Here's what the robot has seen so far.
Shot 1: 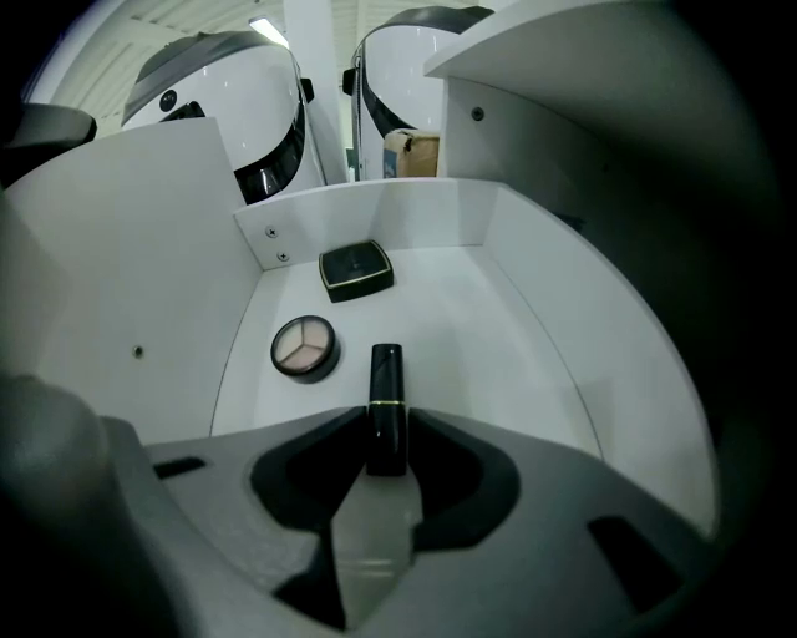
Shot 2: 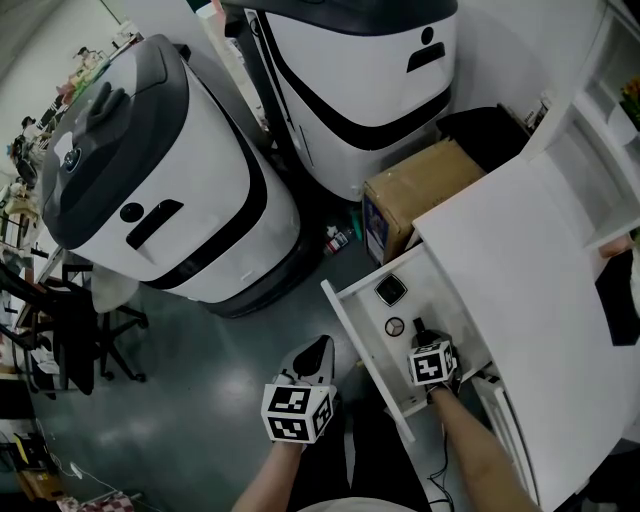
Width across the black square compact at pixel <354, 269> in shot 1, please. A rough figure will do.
6 centimetres.
